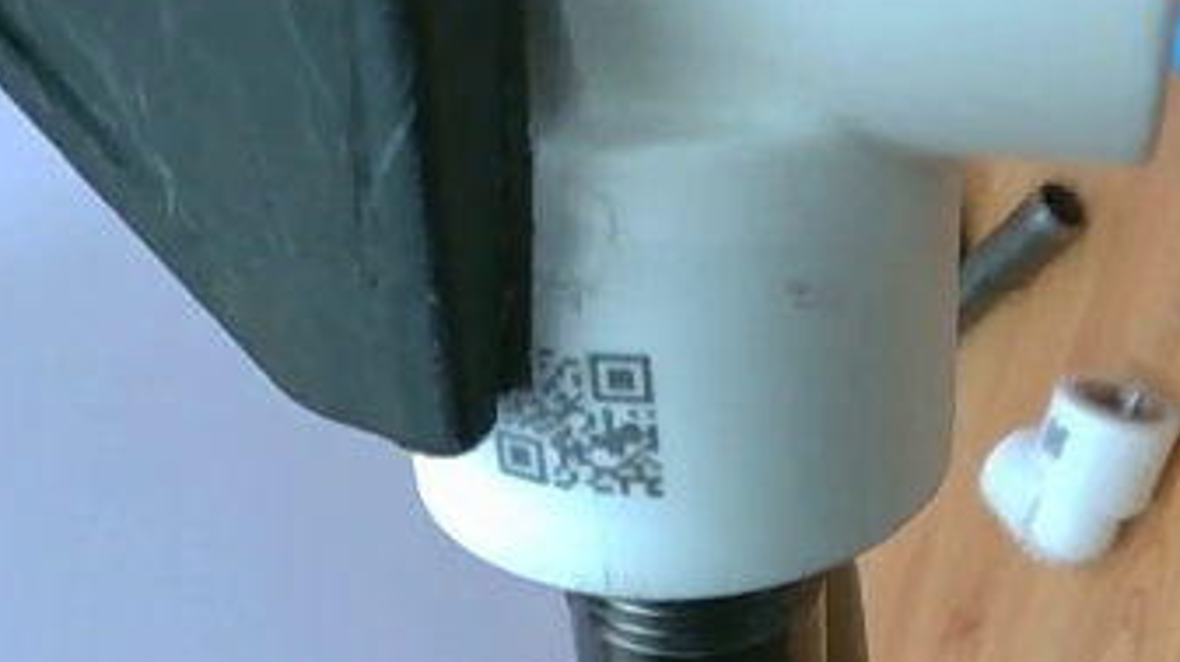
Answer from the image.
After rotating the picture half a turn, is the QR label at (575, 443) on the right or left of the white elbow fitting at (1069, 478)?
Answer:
right
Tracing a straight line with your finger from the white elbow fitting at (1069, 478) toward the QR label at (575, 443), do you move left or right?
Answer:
left
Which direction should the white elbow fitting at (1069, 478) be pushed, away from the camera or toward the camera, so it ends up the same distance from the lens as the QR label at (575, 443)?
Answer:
toward the camera
